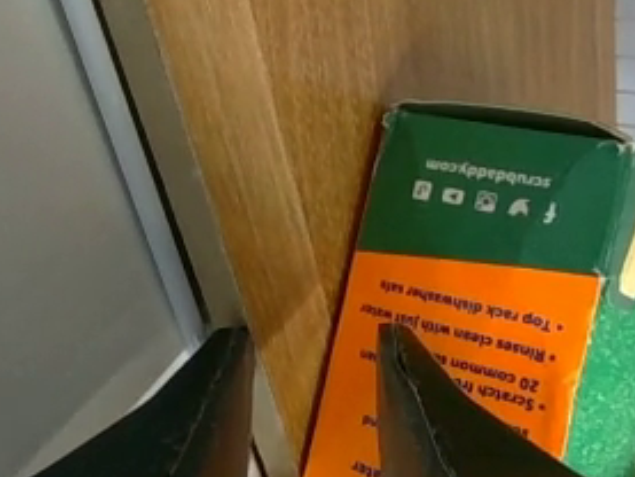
[request] Would you say the spot at [532, 180] lies more than 340 mm from where the camera is?
[reply] nope
[request] Tell me the distance from the viewpoint to the spot at [136, 150].
[reply] 119 mm
[request] Is it more than 280 mm from the camera to the spot at [317, 402]?
[reply] nope
